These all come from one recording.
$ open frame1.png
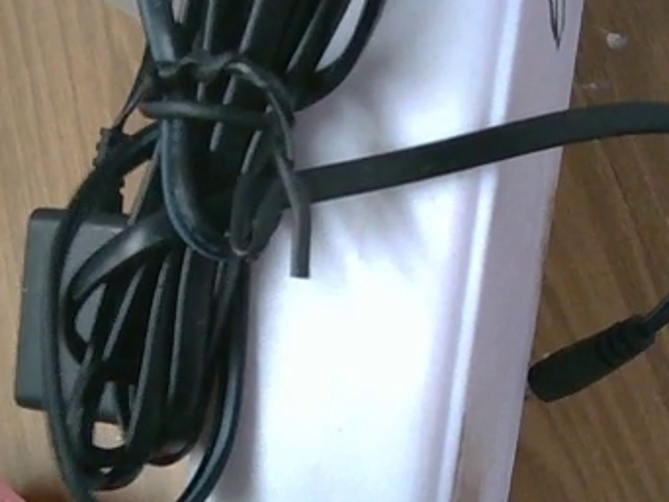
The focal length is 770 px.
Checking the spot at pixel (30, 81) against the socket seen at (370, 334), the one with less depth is the socket seen at (370, 334).
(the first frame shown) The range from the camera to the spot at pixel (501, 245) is 84mm.
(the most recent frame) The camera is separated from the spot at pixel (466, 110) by 75mm.
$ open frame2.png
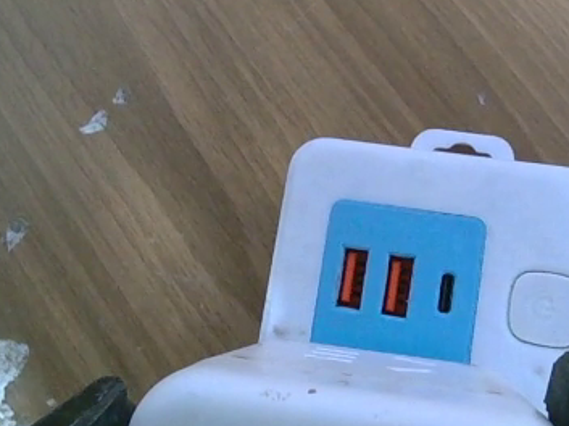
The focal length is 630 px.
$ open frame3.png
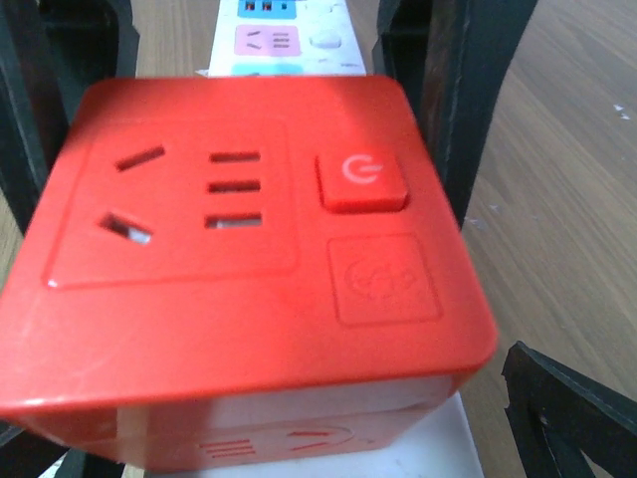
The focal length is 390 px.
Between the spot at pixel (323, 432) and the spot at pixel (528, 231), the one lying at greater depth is the spot at pixel (528, 231).
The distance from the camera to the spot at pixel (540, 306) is 151mm.
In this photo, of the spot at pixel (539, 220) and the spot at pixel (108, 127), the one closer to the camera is the spot at pixel (108, 127).
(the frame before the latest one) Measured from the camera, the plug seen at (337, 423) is 75mm away.
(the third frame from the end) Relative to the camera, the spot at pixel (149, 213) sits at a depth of 74mm.
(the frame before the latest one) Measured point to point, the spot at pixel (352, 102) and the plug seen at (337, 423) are 114mm apart.
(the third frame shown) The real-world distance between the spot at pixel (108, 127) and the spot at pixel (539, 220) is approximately 179mm.
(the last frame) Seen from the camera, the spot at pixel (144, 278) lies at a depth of 47mm.
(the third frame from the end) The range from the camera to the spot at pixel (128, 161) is 79mm.
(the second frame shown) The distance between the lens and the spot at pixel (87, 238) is 184mm.
